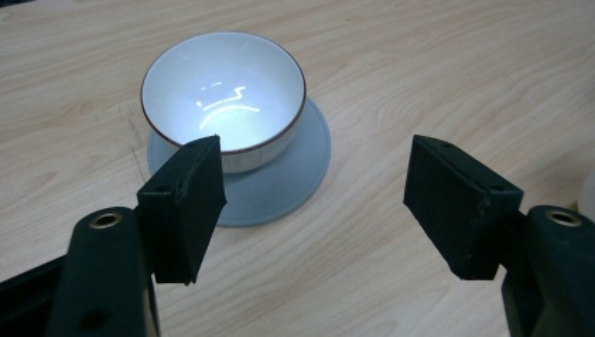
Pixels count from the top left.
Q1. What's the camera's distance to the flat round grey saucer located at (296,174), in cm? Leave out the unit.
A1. 26.0

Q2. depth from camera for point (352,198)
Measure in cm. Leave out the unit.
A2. 25.8

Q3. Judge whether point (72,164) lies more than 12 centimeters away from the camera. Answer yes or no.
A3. yes

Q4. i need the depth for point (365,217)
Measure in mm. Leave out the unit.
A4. 250

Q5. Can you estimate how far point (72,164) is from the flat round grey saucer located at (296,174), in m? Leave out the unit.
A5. 0.189

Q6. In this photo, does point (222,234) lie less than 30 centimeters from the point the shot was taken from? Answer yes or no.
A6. yes

